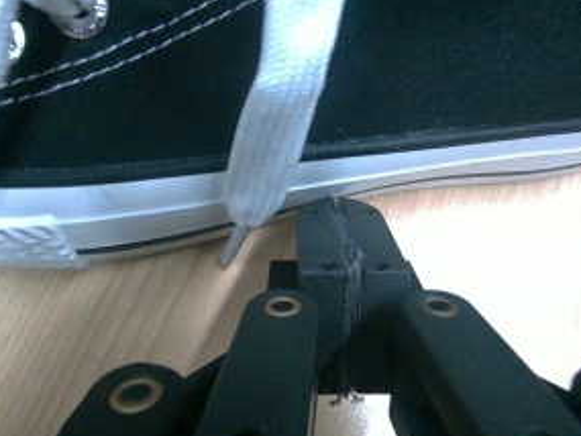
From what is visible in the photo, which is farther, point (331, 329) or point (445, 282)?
point (445, 282)

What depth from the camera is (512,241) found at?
4.76 inches

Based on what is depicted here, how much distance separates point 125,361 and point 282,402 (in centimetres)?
6.3

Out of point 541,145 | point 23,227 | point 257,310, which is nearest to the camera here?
point 257,310

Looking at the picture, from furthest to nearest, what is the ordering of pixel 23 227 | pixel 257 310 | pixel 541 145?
pixel 541 145 > pixel 23 227 > pixel 257 310

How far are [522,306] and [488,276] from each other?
11mm

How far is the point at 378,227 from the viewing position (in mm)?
88

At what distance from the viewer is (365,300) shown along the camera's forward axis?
7.7cm

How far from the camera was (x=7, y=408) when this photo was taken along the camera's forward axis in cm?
9.7

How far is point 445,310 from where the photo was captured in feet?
0.237

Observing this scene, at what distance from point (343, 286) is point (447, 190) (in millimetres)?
65

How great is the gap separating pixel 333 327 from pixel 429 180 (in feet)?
0.186

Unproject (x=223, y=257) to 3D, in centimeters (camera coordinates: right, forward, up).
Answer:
(-1.6, 10.3, -0.9)

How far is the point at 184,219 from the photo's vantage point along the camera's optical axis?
0.091 meters

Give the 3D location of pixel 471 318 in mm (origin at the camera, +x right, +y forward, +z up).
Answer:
(28, 68, -16)

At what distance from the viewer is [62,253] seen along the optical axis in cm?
10.0

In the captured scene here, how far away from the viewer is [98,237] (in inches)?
3.86

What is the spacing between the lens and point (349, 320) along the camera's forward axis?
0.078 meters

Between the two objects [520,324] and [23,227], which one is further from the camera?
[520,324]

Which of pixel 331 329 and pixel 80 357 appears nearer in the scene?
pixel 331 329

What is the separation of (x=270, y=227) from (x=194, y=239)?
0.67 inches

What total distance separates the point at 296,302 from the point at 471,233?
0.229 feet

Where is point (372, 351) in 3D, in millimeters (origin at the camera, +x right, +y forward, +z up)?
(15, 80, -24)
